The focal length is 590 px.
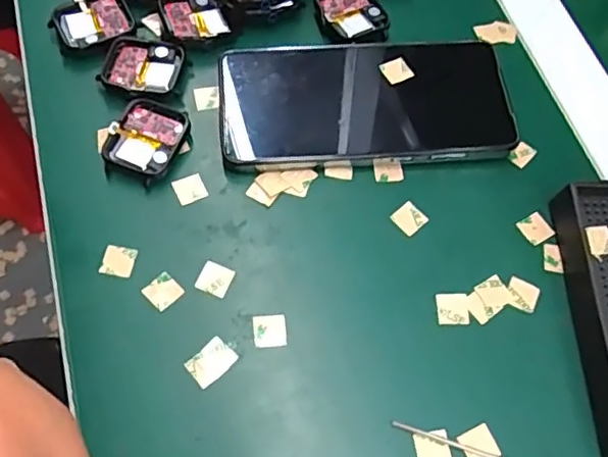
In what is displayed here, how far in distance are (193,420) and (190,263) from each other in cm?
7.5

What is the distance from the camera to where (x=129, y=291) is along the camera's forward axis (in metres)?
0.290

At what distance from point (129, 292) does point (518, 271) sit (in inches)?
7.83

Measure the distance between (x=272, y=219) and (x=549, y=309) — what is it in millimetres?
148

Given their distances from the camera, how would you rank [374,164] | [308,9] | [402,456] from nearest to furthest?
[402,456] → [374,164] → [308,9]

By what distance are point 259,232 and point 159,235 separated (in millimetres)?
51

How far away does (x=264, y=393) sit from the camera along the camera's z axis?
274 mm

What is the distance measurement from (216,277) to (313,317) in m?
0.052

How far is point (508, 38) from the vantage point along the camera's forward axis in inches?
14.89

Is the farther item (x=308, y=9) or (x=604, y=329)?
(x=308, y=9)

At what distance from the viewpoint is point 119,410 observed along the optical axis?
0.267 meters

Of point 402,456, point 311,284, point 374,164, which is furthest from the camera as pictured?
point 374,164

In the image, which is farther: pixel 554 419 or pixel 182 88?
pixel 182 88

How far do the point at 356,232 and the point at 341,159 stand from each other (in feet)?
0.136

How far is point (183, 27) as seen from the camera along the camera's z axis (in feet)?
1.139

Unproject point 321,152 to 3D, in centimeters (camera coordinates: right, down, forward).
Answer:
(1.0, -4.1, 32.0)

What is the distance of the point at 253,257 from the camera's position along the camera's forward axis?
11.90 inches

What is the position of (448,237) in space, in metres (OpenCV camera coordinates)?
(0.077, 0.005, 0.313)

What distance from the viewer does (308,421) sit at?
0.890 feet

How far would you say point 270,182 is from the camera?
31.8 cm

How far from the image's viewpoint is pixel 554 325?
0.294 m

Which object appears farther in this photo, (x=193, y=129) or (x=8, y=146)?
(x=8, y=146)

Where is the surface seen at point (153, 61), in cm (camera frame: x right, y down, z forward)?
(-8.7, -9.7, 34.1)
